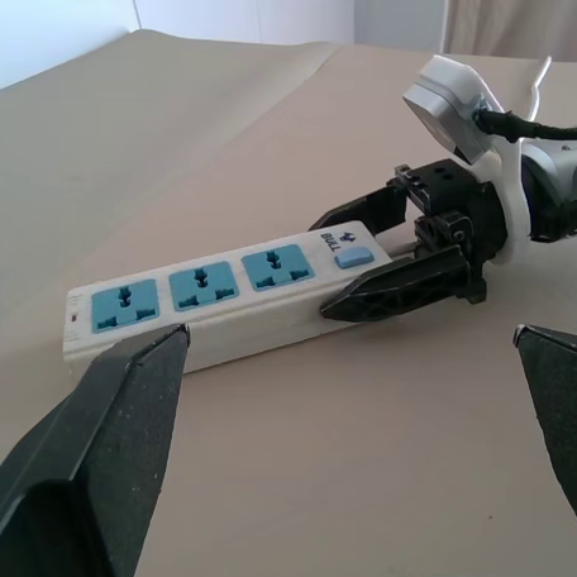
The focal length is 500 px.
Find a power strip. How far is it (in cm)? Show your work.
Position in the image: (246, 301)
Opposite edges: (64, 346), (357, 275)
Size in the image = √((357 - 64)² + (346 - 275)²) = 301 px
Physical size ≈ 15.5 cm
Distance = focal length · physical size / size in the image = 500 · 15.5 / 301 = 25.7 cm
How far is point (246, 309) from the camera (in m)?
0.263
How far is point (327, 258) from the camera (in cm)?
28.4
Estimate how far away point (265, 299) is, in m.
0.264
